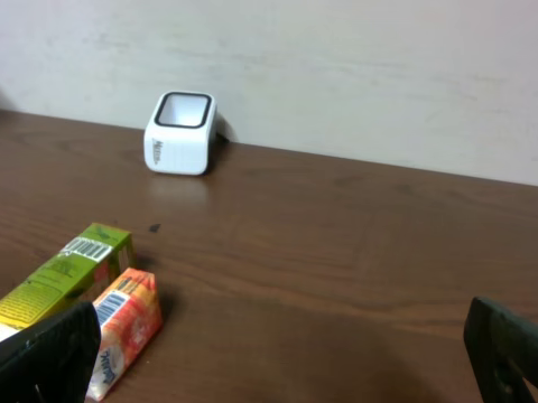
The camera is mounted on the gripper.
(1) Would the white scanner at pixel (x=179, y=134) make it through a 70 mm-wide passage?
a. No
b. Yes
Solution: a
